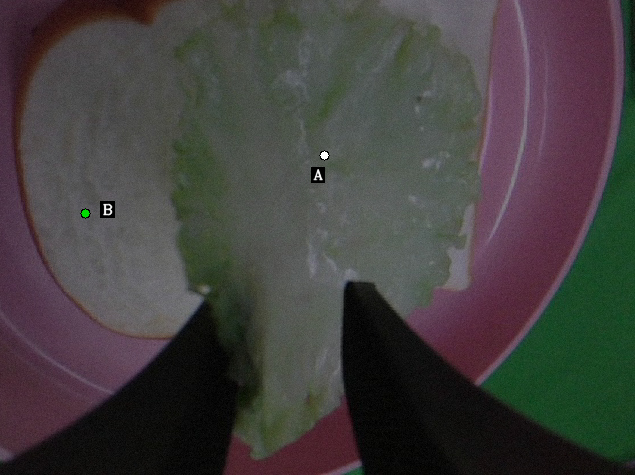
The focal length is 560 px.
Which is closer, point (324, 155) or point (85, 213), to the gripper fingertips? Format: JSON {"estimate": "point (324, 155)"}
